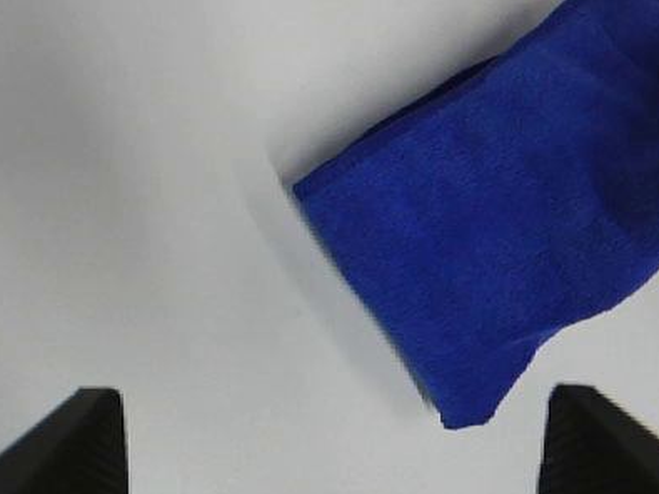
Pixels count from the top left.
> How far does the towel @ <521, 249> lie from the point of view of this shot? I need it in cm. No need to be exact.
30
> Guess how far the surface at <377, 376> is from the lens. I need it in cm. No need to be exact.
30
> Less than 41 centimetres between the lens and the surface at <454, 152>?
yes
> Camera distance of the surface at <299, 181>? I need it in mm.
295
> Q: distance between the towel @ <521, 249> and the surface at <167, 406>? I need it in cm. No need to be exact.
14
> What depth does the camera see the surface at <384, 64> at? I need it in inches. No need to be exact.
12
